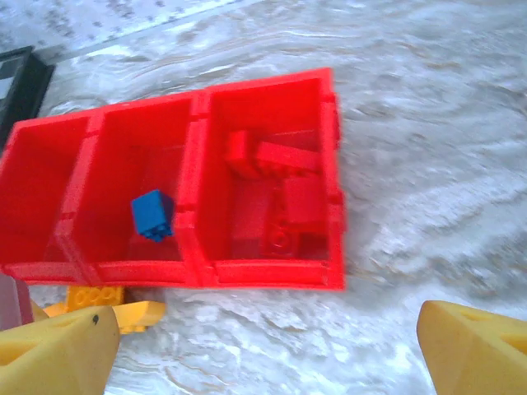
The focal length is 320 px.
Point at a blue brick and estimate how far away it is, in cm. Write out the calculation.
Location: (152, 209)
Opposite edges: (152, 191), (152, 239)
Span in the image = 239 - 191 = 48 px
Real span ≈ 4.9 cm
Depth = focal length · real span / span in the image = 320 · 4.9 / 48 = 32.7 cm
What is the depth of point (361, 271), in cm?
27.8
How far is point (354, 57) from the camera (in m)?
0.368
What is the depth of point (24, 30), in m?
0.527
